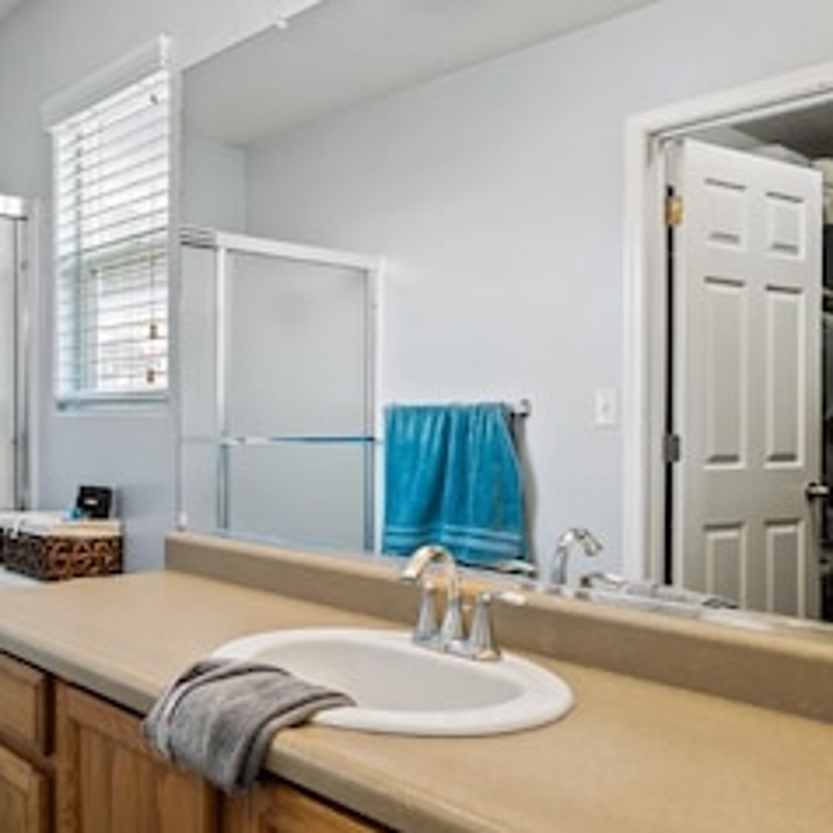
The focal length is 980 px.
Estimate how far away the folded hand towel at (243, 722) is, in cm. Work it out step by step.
Opposite edges: (145, 731), (351, 701)
Real size ≈ 23.6 cm
Size in pixels = √((351 − 145)² + (731 − 701)²) = 208 px
Distance from the camera = focal length × real size / size in pixels = 980 × 23.6 / 208 = 111.2 cm
